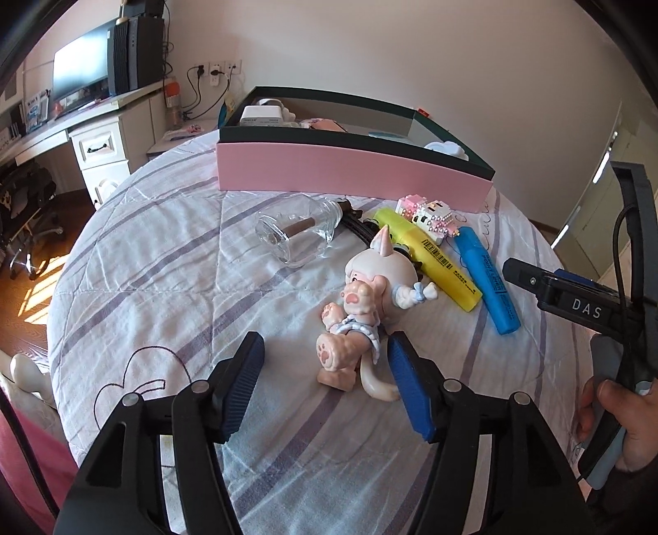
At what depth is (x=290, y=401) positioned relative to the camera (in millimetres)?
101

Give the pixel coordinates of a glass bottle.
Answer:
(296, 234)

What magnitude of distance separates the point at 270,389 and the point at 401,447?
6.7 cm

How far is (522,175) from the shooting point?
5.045ft

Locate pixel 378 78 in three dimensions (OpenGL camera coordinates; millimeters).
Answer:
(292, 1022, -1038)

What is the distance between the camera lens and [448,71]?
98.2cm

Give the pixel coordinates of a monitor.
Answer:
(82, 70)

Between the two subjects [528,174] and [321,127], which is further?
[528,174]

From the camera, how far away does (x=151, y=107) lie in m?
0.747

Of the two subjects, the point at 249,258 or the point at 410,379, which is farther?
the point at 249,258

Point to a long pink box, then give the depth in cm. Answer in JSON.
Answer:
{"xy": [353, 173], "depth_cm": 20.9}

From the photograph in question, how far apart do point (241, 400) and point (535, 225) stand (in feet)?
10.046

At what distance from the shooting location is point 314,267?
0.157 meters

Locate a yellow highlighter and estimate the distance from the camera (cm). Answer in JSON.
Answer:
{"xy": [432, 259], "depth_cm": 16.4}

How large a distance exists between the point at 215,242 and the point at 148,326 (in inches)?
2.84

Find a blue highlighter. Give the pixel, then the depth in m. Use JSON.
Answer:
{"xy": [489, 280], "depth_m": 0.155}

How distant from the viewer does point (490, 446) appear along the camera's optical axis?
0.091 m

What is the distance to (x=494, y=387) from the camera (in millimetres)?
116

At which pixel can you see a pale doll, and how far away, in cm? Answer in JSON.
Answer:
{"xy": [362, 312], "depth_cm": 10.5}

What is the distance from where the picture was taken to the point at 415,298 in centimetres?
10.2

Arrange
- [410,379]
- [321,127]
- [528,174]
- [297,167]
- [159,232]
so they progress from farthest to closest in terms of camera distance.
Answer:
[528,174]
[321,127]
[297,167]
[159,232]
[410,379]

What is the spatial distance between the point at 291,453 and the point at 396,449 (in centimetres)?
4.7

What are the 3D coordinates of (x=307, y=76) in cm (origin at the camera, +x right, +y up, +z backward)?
(-8.0, 98.9, -100.6)
